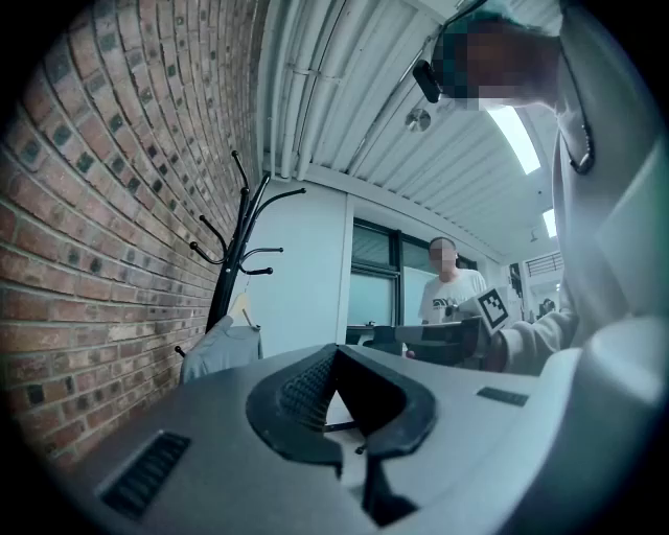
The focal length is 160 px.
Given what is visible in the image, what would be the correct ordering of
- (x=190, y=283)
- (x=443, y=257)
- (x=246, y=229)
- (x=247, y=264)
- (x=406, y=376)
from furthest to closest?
(x=247, y=264) > (x=443, y=257) > (x=190, y=283) > (x=246, y=229) > (x=406, y=376)

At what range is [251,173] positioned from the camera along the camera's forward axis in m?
1.286

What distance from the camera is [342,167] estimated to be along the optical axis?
1.868 metres

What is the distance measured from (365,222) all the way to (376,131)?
132.3 cm

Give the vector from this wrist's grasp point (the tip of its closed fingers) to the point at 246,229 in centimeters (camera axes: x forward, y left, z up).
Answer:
(38.4, 31.4, 18.3)

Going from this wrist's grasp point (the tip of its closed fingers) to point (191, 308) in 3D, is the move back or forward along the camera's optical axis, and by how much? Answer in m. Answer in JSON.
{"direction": "forward", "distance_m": 0.588}

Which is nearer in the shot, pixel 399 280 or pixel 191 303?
pixel 191 303

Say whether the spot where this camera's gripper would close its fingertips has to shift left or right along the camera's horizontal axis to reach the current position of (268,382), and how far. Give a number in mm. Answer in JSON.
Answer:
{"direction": "left", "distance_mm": 38}

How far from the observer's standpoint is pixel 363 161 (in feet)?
5.741

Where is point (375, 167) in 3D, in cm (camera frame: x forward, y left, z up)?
(181.4, -52.5, 128.6)

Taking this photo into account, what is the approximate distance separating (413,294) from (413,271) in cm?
40.3

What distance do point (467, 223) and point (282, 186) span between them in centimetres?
334.5

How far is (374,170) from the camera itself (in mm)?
1860

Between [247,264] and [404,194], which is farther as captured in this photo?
[404,194]

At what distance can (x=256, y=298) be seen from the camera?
1345mm

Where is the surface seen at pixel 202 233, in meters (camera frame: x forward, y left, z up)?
(0.723, 0.744, 0.187)

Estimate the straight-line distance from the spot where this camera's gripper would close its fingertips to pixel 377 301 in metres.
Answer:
2.200

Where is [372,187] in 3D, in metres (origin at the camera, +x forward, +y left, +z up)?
(2.084, -0.535, 1.135)

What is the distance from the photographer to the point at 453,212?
92.83 inches

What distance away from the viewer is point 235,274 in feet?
1.551

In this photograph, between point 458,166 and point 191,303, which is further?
point 458,166

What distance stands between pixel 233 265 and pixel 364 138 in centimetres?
186.9

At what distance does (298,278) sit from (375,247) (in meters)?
1.454

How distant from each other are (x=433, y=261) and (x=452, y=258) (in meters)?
0.148

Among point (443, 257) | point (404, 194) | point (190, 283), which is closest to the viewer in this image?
point (190, 283)

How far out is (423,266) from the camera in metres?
2.695

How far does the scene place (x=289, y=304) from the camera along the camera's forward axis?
1435 mm
